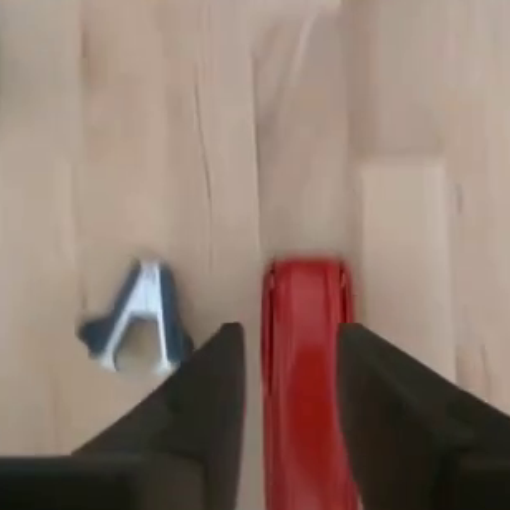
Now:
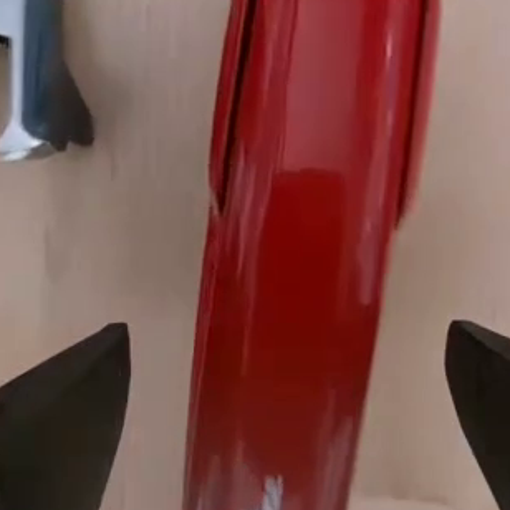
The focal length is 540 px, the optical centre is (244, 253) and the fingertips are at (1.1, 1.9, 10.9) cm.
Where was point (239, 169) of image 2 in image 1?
[275, 373]
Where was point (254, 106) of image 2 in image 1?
[279, 340]
